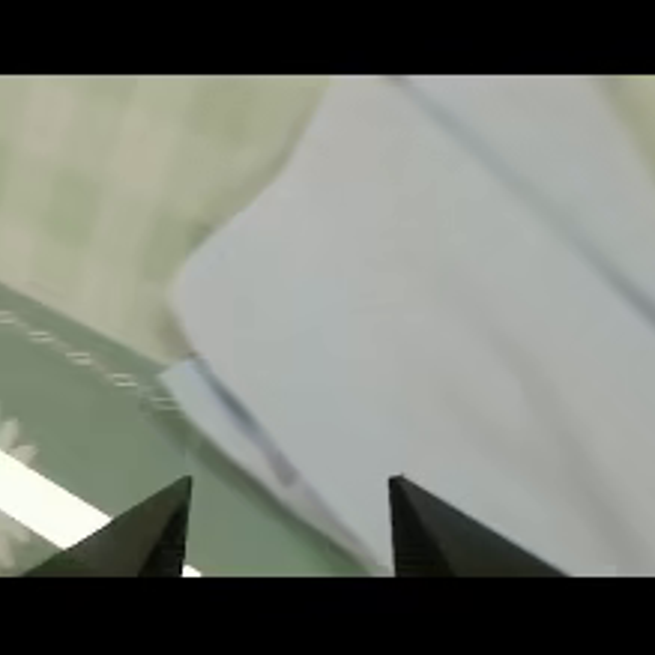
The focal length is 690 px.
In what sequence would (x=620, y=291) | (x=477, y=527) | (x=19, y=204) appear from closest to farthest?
(x=477, y=527), (x=620, y=291), (x=19, y=204)

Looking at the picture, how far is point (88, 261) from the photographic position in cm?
41.6

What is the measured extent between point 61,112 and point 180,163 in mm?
93

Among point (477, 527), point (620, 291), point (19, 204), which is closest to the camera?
point (477, 527)

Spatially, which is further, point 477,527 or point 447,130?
point 447,130

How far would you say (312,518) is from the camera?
363 mm

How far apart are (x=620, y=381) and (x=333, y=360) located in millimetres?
132

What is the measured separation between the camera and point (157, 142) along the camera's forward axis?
15.14 inches

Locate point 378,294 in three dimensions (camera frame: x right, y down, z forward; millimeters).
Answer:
(25, -16, 338)

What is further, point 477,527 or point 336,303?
point 336,303

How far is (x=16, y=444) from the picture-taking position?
17.56 inches

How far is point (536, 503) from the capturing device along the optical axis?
0.32 metres

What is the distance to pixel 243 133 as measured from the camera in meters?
0.36

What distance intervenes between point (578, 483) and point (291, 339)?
153 millimetres

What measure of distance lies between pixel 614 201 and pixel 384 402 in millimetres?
135

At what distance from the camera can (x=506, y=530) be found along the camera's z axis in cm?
32.2

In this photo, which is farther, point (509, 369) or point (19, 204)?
point (19, 204)

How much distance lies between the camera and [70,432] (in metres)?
0.43

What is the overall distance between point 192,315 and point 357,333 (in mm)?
99

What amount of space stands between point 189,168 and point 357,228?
105 mm

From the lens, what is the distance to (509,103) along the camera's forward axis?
1.010ft

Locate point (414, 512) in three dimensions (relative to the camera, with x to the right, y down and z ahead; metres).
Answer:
(0.021, 0.046, 0.169)

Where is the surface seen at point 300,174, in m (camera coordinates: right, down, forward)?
(-0.014, -0.076, 0.347)
